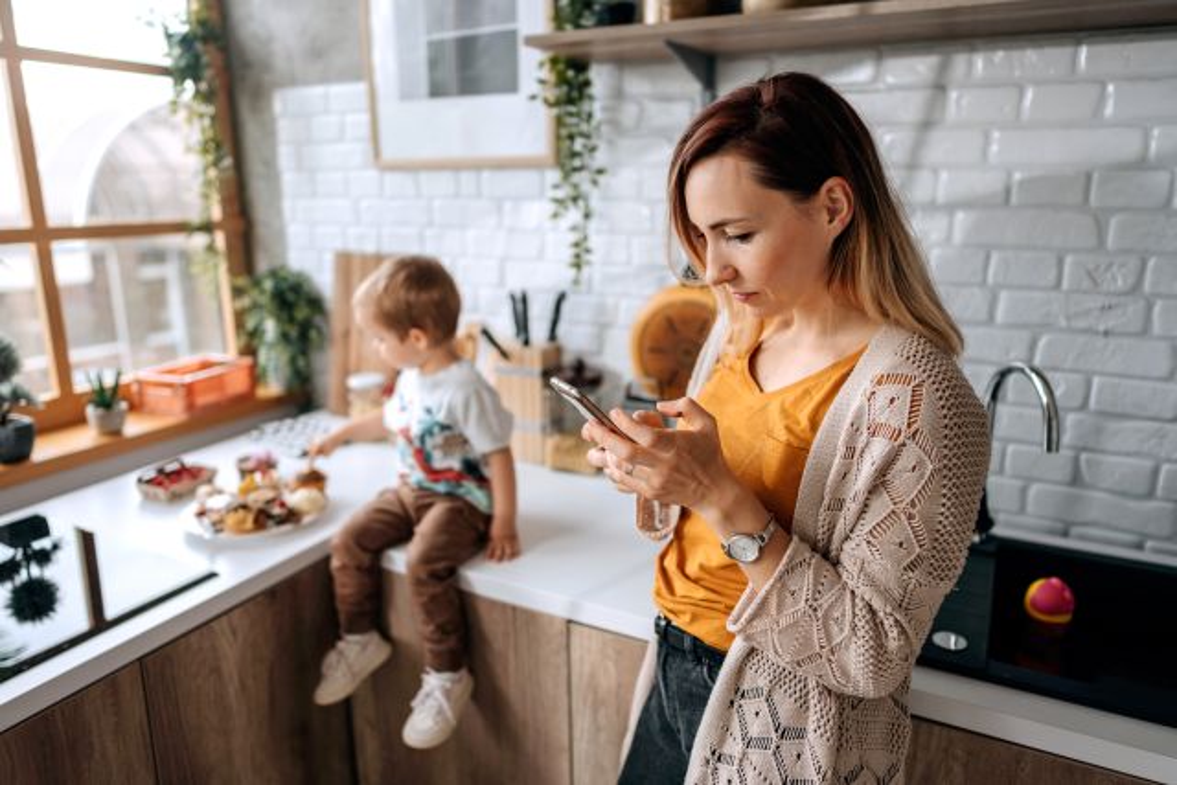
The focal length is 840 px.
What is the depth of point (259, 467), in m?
1.812
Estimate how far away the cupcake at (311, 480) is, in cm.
172.9
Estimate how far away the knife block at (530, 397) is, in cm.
199.2
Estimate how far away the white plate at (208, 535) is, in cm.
158.2
